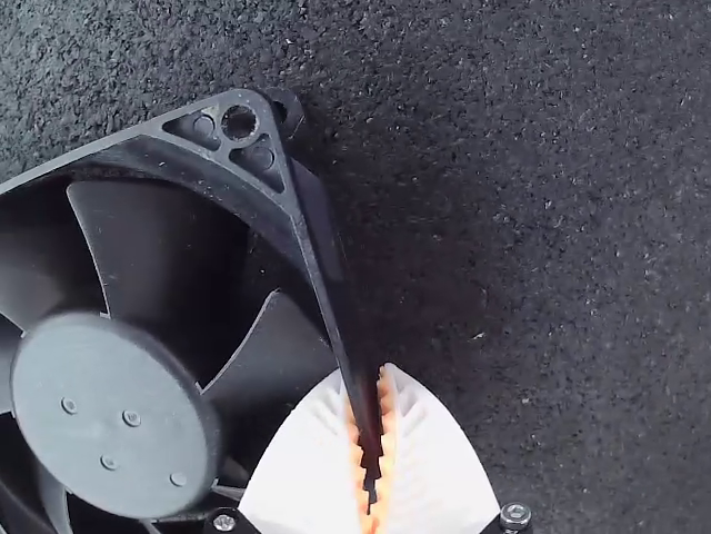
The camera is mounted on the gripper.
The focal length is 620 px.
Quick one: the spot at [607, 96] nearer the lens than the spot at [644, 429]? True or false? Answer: True.
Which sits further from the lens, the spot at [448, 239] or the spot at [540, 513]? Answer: The spot at [540, 513].
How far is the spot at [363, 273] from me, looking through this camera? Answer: Approx. 0.118 metres.
